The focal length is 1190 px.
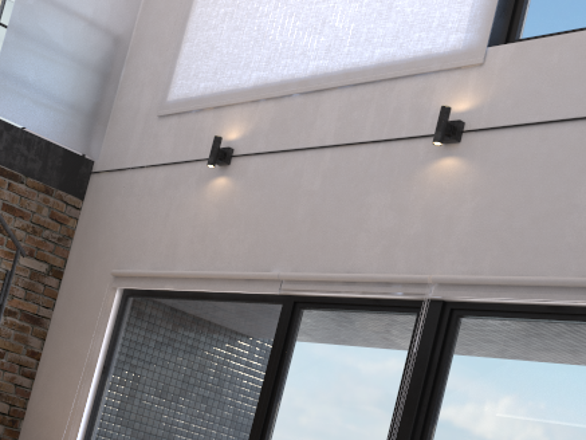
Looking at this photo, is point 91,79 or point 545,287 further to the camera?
point 91,79

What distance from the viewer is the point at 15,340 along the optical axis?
7.84m

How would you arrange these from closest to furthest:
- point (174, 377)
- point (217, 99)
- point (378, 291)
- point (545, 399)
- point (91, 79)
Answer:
point (545, 399), point (378, 291), point (174, 377), point (217, 99), point (91, 79)

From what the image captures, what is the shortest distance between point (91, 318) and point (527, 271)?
3314 mm

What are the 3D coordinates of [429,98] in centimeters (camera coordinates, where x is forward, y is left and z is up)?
(614, -67, 59)

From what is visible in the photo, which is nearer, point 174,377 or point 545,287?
point 545,287

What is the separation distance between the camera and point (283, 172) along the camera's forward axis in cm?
676

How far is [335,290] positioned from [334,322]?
0.60ft

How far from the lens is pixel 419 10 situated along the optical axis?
6412 millimetres

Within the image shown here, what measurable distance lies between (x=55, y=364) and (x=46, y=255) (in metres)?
0.76

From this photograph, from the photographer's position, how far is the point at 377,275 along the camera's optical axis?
232 inches

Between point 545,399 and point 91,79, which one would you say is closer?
point 545,399

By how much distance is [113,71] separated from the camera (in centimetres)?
836

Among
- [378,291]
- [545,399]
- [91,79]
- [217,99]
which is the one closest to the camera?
[545,399]

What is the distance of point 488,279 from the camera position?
540cm

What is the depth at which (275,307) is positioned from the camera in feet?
21.4

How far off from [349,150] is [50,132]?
249 cm

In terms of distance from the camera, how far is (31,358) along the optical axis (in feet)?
26.0

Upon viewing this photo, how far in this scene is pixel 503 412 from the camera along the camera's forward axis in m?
5.25

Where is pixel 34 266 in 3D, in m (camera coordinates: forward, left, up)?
(7.95, 1.75, -0.30)

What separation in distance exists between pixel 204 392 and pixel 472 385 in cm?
184

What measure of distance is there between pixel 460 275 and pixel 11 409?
11.9 ft

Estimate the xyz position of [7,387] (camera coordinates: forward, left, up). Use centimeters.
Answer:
(778, 191, -111)
